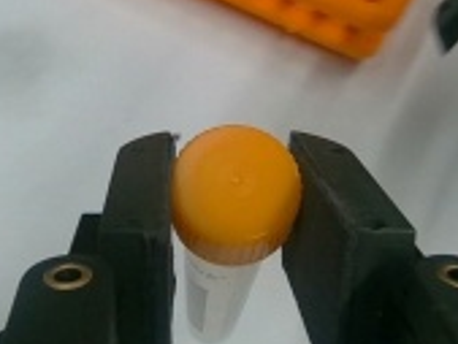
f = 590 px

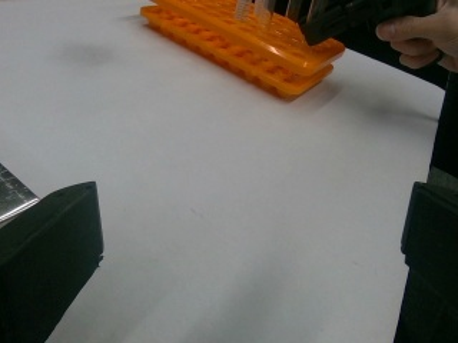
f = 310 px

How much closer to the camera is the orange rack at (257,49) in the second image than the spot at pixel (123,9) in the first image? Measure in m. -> 0.052 meters
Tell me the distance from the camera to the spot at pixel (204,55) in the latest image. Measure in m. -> 0.376 meters
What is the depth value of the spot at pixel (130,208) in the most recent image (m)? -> 0.190 meters
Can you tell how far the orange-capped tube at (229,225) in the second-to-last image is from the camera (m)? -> 0.091 meters
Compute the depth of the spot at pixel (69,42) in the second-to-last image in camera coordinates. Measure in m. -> 0.356 meters
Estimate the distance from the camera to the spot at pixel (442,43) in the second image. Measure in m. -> 0.299 meters
